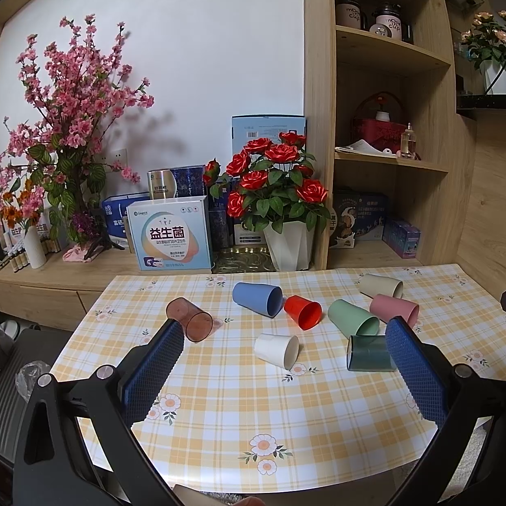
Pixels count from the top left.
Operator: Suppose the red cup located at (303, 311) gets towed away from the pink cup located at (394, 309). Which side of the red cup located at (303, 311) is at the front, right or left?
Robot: Left.
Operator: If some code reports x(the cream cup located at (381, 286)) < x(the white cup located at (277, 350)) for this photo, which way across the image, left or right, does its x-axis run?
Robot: Left.
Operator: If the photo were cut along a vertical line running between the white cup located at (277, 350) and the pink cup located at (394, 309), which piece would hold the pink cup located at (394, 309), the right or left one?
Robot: Right.
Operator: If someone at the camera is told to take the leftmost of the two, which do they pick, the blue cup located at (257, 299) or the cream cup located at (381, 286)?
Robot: The blue cup.
